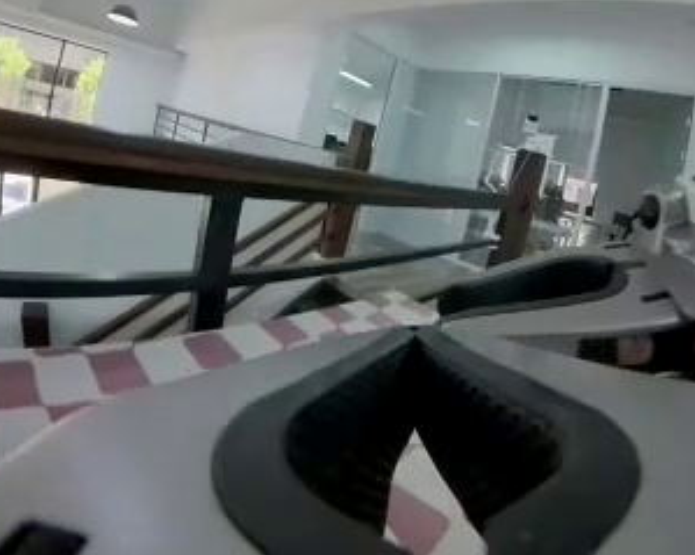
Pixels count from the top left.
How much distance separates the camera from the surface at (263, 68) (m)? Around 3.846 metres
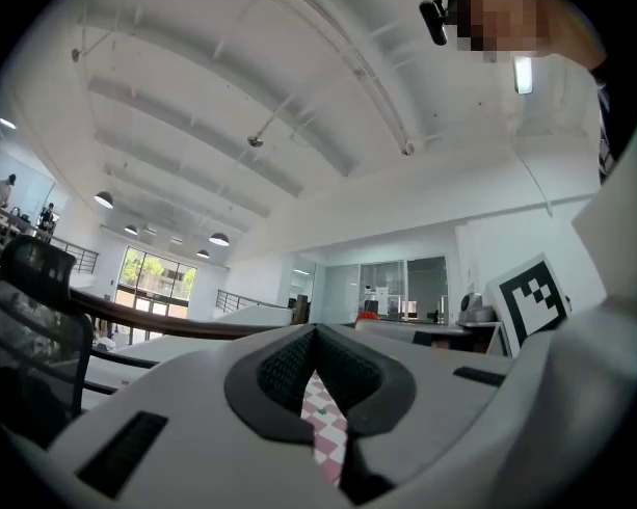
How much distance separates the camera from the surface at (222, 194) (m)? Around 3.893 metres
